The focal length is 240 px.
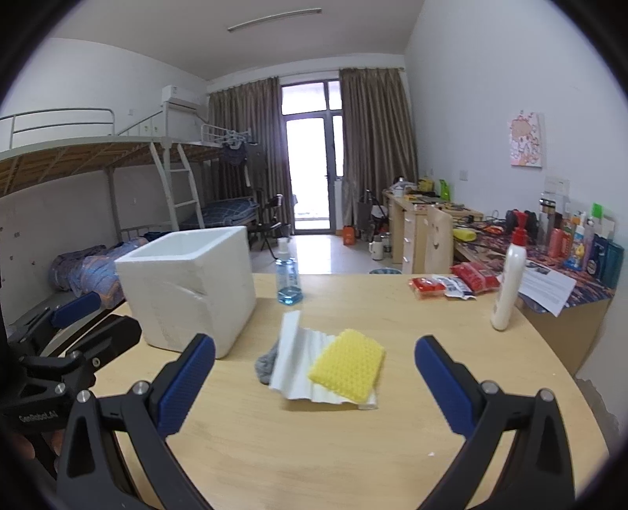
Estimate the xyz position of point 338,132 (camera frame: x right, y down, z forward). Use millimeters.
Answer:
(368, -2097, 3312)

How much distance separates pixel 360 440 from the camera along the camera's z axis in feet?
0.63

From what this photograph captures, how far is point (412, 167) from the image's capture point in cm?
311.1

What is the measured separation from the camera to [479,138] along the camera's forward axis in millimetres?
1256

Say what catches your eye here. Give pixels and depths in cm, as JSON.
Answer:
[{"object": "blue spray bottle", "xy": [289, 275], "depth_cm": 44.3}, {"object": "open white foam box", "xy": [188, 286], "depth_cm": 27.2}, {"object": "yellow sponge", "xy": [347, 371], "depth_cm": 24.7}, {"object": "white ridged foam sheet", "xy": [302, 365], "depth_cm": 26.2}, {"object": "round wooden table", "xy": [314, 451], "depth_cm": 18.4}, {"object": "white lotion bottle", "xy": [510, 283], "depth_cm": 28.8}]

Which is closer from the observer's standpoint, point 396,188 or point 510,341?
point 510,341

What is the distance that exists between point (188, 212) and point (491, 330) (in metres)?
3.76

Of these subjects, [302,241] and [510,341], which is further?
[302,241]

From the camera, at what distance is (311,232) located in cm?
390.3

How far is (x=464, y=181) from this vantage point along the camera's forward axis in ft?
5.45

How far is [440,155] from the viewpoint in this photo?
83.88 inches

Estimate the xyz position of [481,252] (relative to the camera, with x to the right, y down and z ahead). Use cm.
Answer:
(55.6, -4.9, 66.4)

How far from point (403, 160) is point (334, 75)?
5.817 ft

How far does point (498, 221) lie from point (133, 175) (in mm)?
3446

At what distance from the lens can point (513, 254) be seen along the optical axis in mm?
281

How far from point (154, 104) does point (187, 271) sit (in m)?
3.48

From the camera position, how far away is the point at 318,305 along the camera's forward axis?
17.84 inches

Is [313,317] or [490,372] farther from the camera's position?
[313,317]
